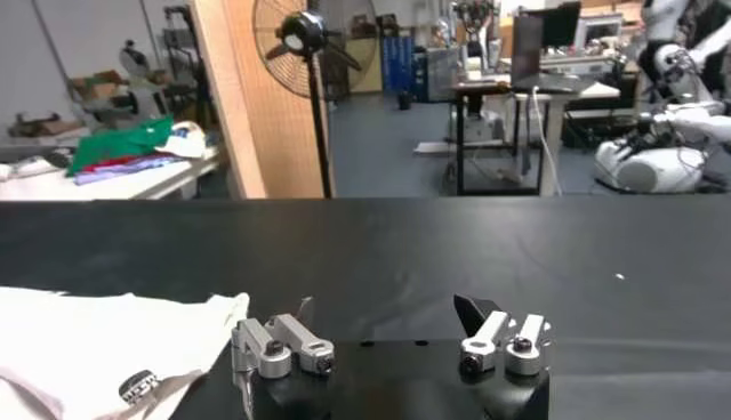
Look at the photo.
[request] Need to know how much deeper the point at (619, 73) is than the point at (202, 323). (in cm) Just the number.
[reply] 209.3
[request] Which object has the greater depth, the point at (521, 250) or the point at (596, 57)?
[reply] point at (596, 57)
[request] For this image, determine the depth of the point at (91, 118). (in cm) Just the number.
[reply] 266.6
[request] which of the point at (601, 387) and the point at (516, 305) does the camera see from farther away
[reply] point at (516, 305)
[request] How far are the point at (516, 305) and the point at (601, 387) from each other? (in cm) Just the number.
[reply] 10.5
